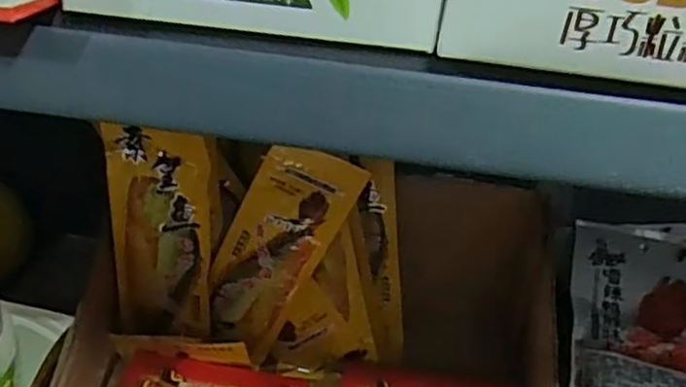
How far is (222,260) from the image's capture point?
0.532m

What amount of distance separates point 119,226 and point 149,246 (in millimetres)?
27

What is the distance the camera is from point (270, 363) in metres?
0.585

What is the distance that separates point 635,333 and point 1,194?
569 millimetres

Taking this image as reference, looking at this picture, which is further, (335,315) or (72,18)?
(335,315)

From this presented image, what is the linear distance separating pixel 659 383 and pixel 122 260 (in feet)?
1.351

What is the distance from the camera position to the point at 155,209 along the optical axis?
504mm

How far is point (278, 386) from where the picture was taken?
54.2cm

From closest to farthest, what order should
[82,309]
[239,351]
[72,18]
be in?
1. [72,18]
2. [82,309]
3. [239,351]

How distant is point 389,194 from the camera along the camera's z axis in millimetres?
560

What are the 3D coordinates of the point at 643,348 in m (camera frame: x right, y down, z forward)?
(0.229, 0.118, 0.525)

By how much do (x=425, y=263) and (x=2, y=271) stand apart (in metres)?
0.396

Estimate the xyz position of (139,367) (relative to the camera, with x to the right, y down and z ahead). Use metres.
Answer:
(-0.160, 0.137, 0.543)

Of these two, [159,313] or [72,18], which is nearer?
[72,18]

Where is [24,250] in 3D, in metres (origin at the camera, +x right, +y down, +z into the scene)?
(-0.303, 0.054, 0.655)

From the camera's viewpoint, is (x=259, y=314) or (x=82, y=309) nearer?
(x=82, y=309)

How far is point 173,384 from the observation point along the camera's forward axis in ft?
1.748

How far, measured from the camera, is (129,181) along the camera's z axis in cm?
49.6

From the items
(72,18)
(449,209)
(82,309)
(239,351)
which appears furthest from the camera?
(449,209)

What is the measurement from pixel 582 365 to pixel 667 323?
0.260 ft

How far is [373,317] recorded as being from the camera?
605 millimetres

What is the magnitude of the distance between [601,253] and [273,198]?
27.6cm

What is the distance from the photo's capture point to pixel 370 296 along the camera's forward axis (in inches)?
23.49
